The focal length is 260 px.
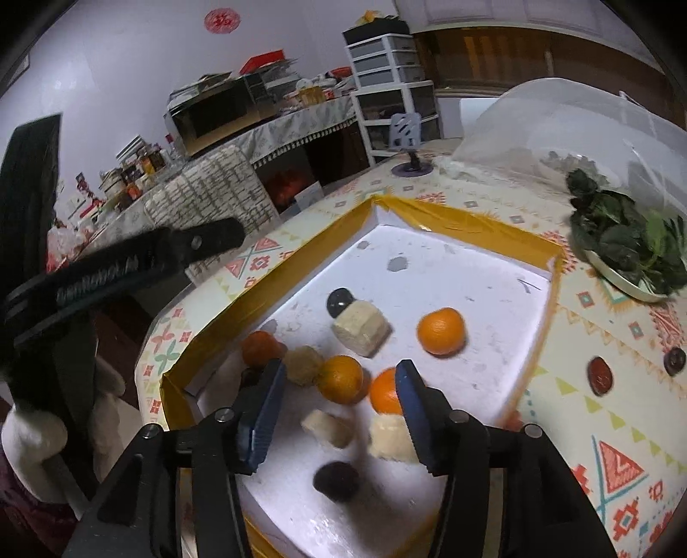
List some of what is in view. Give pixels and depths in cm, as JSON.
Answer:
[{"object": "white tray", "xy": [493, 274], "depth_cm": 21.9}]

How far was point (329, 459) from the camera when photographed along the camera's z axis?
0.498ft

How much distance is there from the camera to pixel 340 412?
0.573ft

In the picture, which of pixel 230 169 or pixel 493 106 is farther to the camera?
pixel 230 169

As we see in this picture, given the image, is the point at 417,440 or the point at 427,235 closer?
the point at 417,440

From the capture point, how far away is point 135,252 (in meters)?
0.075

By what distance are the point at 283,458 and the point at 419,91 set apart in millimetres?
1508

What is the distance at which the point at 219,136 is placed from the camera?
954 millimetres

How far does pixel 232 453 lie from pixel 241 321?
0.629 feet

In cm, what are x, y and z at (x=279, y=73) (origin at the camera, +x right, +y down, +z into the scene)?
(-36.6, -136.8, 115.5)

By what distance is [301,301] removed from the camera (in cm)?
26.8

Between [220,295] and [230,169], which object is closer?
[220,295]

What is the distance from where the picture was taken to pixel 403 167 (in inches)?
17.84

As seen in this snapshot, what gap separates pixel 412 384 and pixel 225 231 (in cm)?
11.5

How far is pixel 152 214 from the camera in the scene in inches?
25.97

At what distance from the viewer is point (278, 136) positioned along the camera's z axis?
1.082 metres

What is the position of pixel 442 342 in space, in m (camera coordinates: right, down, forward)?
(0.069, 0.031, 0.166)

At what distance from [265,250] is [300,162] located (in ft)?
5.217
